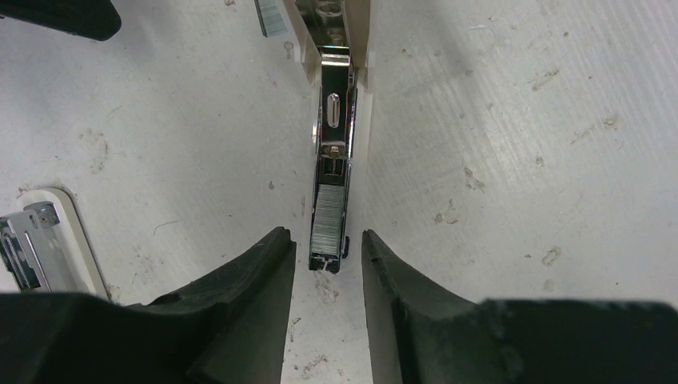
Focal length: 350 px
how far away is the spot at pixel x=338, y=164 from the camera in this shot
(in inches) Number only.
6.1
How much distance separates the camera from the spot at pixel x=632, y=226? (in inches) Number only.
6.9
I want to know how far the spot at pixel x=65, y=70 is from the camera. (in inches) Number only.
7.3
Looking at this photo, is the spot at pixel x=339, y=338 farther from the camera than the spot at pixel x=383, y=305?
yes
